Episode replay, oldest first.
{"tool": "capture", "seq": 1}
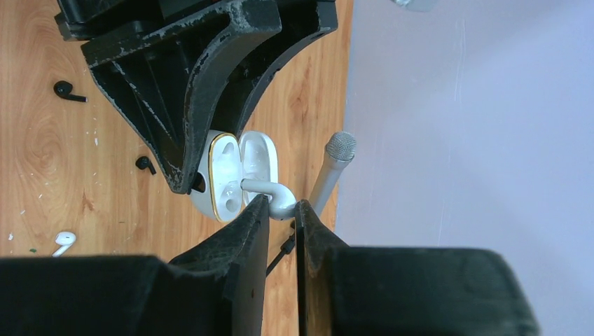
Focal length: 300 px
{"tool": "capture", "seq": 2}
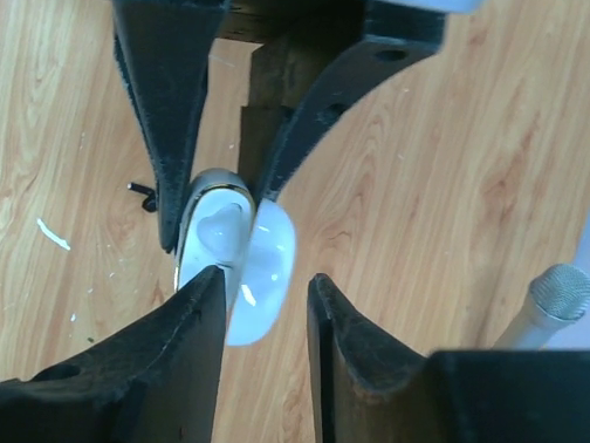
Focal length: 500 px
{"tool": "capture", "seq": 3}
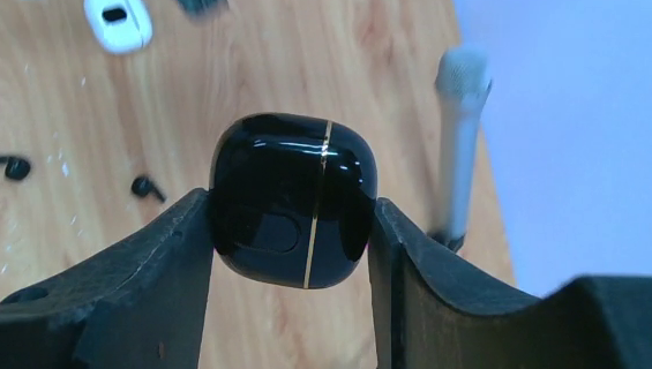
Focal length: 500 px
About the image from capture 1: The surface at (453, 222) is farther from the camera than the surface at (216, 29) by 17.4 in.
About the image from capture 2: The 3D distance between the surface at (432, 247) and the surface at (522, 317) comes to 4.5 in.
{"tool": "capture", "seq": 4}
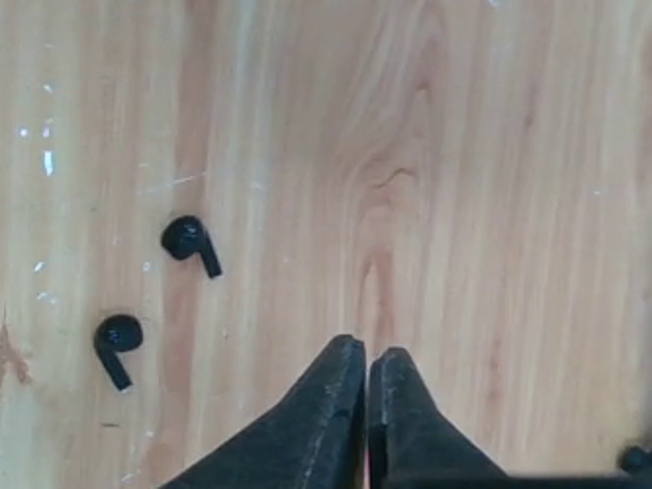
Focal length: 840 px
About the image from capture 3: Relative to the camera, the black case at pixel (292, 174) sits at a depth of 4.8 in.
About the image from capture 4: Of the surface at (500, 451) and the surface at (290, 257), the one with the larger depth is the surface at (500, 451).
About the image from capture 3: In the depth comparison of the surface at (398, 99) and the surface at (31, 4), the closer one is the surface at (31, 4).
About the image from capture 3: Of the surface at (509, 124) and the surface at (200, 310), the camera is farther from the surface at (509, 124).
